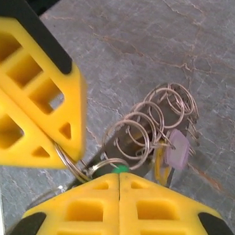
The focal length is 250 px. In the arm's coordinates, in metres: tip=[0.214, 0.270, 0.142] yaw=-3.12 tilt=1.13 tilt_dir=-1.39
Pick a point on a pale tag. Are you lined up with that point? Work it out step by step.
Pale tag: pixel (177, 147)
Where the gripper would land if lowered vertically: (176, 233)
Offset right in the image ~ 0.019 m
Offset up in the image ~ 0.027 m
Image right, in the arm's axes = (cos(yaw), sin(yaw)) = (cos(-3.12), sin(-3.12)) = (-1.000, -0.022)
Image up, in the arm's axes = (-sin(yaw), cos(yaw)) = (0.022, -1.000)
Move = offset right * image right + offset up * image up = 0.019 * (-1.000, -0.022) + 0.027 * (0.022, -1.000) = (-0.018, -0.027) m
New position = tip + move = (0.214, 0.270) + (-0.018, -0.027) = (0.196, 0.243) m
Distance to move = sqrt((-0.018)**2 + (-0.027)**2) = 0.032 m
Lined up (within 0.02 m)? 0.032 >= 0.02, so no
